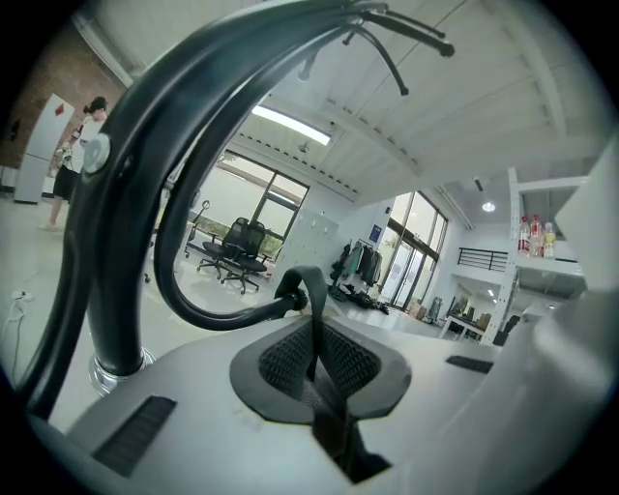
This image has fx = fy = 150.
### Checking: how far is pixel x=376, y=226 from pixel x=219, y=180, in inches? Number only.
170.2

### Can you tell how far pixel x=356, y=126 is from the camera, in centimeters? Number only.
149.8

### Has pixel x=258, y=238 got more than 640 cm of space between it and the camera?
no

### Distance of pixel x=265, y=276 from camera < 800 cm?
yes

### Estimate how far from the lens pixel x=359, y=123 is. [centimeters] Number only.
149.8

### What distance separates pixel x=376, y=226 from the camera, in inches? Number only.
151.1

